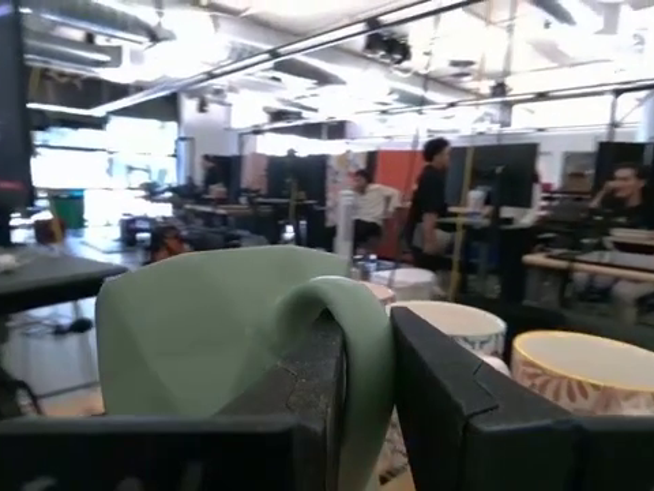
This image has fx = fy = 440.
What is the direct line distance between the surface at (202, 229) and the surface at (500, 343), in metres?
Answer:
4.803
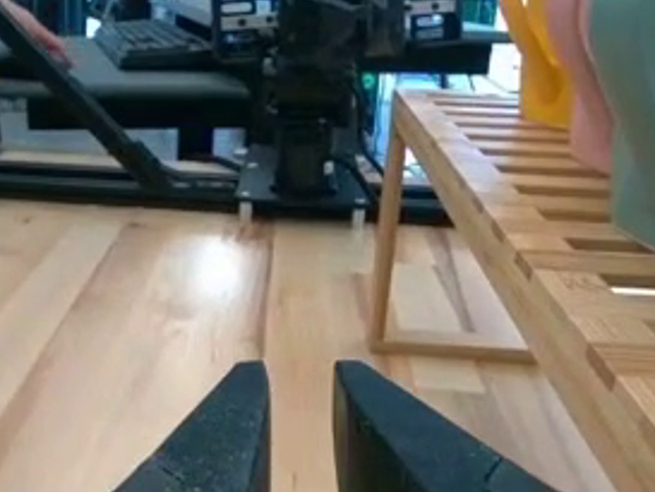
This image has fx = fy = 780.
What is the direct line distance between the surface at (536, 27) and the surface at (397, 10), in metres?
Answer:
0.225
